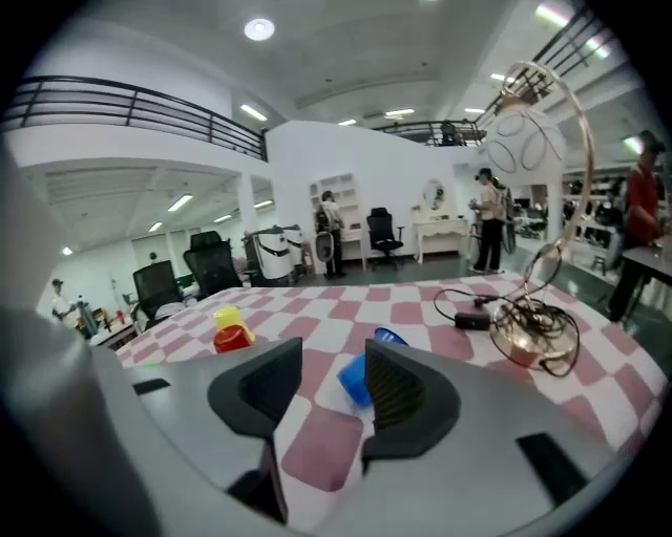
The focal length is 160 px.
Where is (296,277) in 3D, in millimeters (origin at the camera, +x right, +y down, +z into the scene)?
(-664, 266, 2898)

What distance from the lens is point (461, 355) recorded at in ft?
0.551

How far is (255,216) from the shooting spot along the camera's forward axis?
303.5cm

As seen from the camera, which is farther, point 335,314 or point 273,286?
point 273,286

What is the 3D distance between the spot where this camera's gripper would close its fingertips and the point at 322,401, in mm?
124

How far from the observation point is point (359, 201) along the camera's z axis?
3023 mm

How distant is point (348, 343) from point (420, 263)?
2932mm

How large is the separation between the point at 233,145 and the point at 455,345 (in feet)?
14.222

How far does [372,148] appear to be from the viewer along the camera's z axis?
8.886 ft

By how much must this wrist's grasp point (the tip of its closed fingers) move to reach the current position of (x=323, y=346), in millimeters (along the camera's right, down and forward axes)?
(-7, 91, 147)

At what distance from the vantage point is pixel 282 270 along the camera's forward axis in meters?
2.616

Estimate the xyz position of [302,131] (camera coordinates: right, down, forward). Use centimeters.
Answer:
(-66.2, -297.3, 294.6)

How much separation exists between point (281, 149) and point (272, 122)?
278.4cm

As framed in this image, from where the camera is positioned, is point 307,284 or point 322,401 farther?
point 307,284

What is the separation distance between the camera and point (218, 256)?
4.943ft

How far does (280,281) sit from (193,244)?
1.456 metres

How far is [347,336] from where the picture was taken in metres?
0.272

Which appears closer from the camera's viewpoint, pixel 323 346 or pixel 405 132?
pixel 323 346

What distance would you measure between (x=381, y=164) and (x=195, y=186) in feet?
14.024

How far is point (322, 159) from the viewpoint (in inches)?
118.22

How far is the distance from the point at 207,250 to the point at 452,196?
4.029m

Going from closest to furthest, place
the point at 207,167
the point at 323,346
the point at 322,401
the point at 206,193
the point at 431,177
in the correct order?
the point at 322,401, the point at 323,346, the point at 207,167, the point at 431,177, the point at 206,193

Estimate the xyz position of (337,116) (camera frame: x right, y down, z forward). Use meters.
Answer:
(0.235, -6.497, 5.555)

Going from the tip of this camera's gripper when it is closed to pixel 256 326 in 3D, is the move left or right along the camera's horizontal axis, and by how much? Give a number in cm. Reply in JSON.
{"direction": "left", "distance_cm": 17.2}

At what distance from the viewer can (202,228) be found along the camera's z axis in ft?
16.434

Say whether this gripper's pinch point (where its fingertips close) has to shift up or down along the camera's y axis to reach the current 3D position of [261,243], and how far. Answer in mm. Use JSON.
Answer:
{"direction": "up", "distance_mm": 368}

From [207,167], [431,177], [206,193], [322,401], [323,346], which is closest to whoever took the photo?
[322,401]
